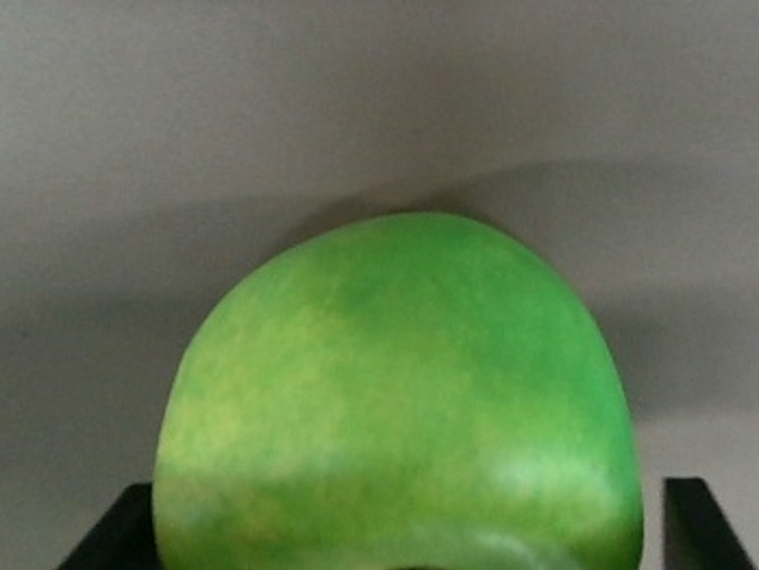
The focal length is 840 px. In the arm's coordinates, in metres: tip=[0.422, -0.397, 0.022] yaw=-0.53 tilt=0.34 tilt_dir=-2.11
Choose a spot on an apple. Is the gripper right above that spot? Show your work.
Apple: at (403, 457)
Where the gripper would land: (419, 496)
Error right in the picture ≈ 0.001 m
Error up in the picture ≈ 0.046 m
Picture right, in the arm's axes = (cos(yaw), sin(yaw)) = (cos(-0.53), sin(-0.53)) = (0.863, -0.506)
Picture up, in the arm's axes = (-sin(yaw), cos(yaw)) = (0.506, 0.863)
Move = error right * picture right + error up * picture up = 0.001 * (0.863, -0.506) + 0.046 * (0.506, 0.863) = (0.024, 0.039) m
New position = tip + move = (0.422, -0.397) + (0.024, 0.039) = (0.446, -0.358) m
Distance to move = sqrt(0.024^2 + 0.039^2) = 0.046 m
Lined up (within 0.02 m)? 0.046 >= 0.02, so no
